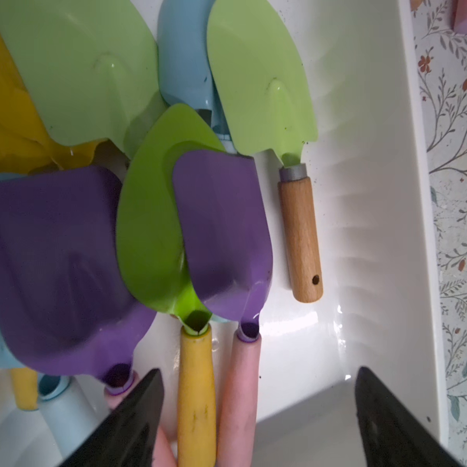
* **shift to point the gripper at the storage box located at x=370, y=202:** Right 71 millimeters, then up 29 millimeters
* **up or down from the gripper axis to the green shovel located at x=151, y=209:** Up
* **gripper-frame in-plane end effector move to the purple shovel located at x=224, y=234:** Left 17 millimeters, then up 27 millimeters
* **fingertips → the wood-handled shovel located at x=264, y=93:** 139 millimeters
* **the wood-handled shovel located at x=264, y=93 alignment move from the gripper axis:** Right 4 millimeters, then up 87 millimeters
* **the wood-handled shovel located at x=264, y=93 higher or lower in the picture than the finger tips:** Higher
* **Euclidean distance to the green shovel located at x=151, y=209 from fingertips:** 84 millimeters
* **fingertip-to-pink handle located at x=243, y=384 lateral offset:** Left 9 millimeters
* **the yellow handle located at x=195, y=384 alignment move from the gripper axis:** Left 34 millimeters, then down 46 millimeters
